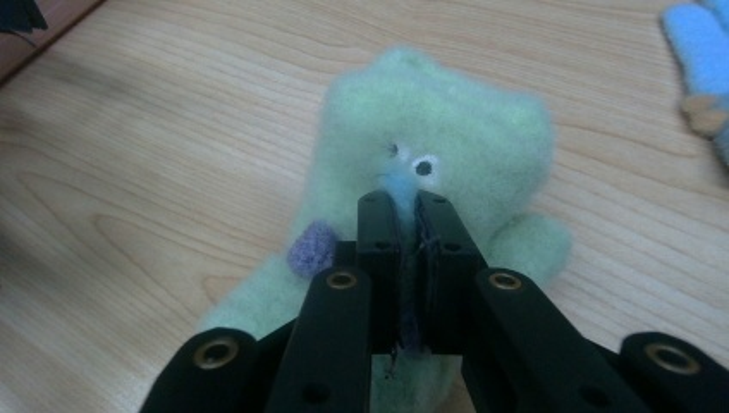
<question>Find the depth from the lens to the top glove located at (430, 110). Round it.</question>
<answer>approx. 0.09 m</answer>
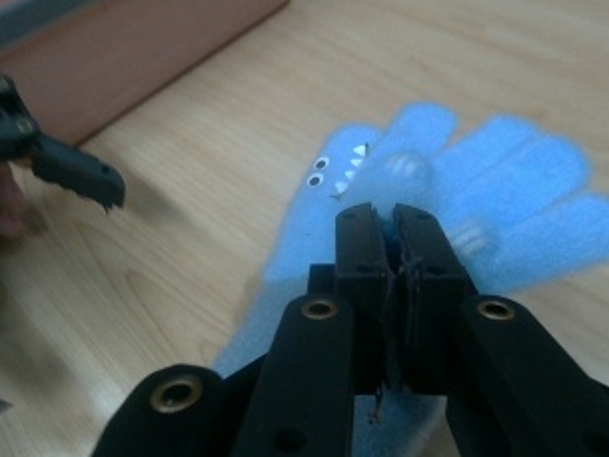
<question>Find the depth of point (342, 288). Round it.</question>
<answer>approx. 0.08 m</answer>
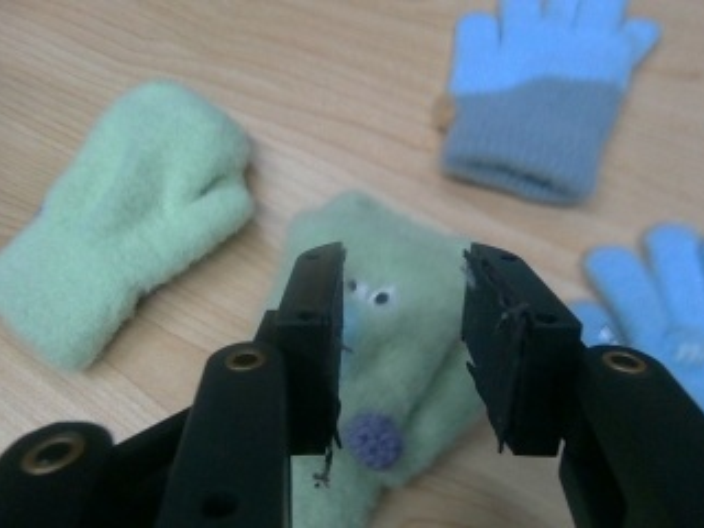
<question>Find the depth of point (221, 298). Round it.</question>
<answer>approx. 0.18 m</answer>
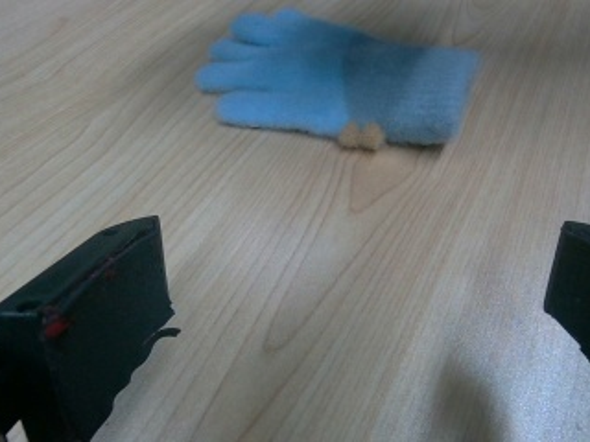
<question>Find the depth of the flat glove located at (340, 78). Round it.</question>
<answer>approx. 0.18 m</answer>
